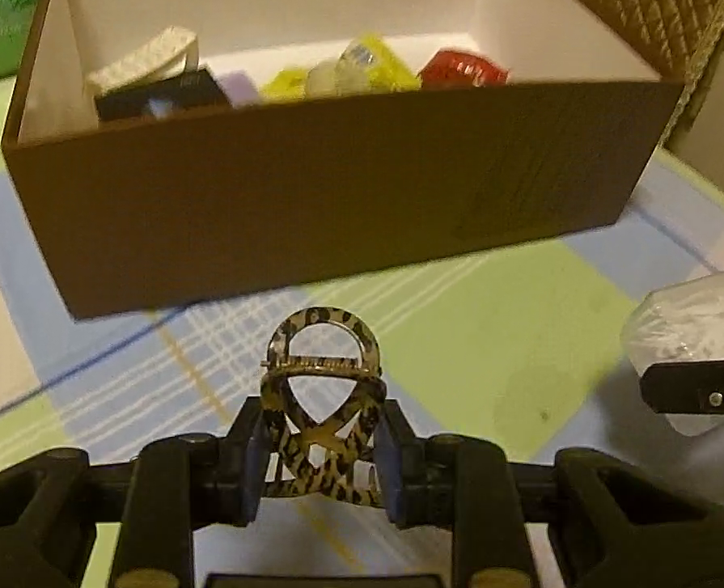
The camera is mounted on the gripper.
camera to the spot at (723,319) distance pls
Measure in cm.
I'd say 22.8 cm.
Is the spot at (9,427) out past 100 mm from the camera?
Yes
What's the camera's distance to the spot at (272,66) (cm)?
I'd estimate 45.4 cm.
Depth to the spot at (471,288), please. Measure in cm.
About 34.0 cm.
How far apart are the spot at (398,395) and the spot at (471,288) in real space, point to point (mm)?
Close to 83 mm.
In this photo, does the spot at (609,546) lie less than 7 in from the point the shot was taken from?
Yes
